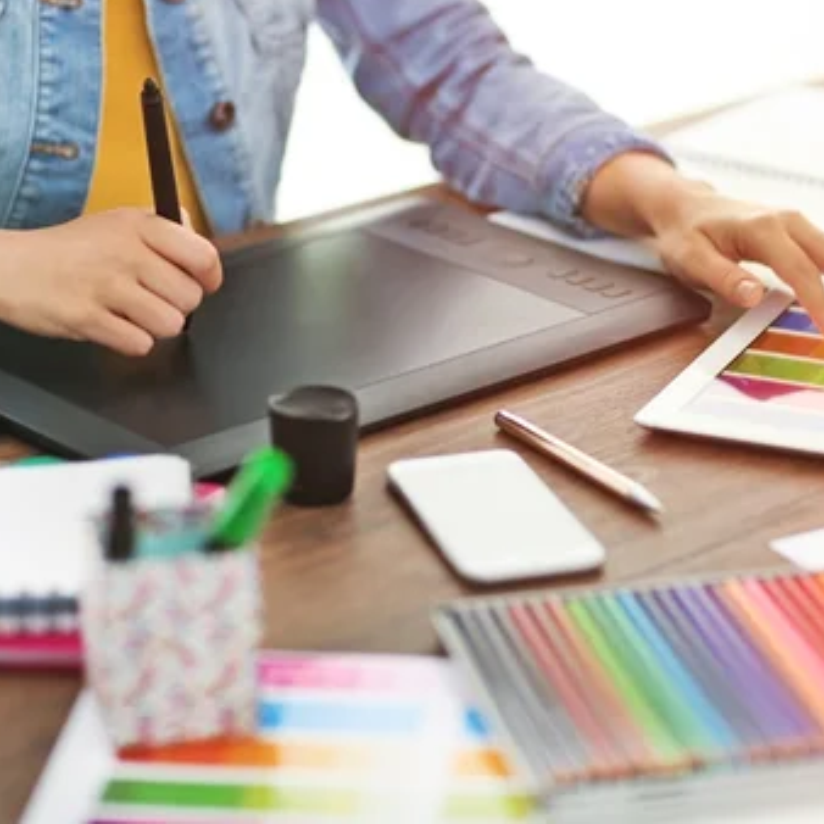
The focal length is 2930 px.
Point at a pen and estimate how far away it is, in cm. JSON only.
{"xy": [162, 159], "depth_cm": 129.5}
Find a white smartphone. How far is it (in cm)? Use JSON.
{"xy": [493, 518], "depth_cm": 116.6}
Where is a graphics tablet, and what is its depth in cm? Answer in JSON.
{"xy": [310, 325], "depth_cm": 132.1}
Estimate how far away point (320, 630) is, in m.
1.102
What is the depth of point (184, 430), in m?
1.219
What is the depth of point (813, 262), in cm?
136.0
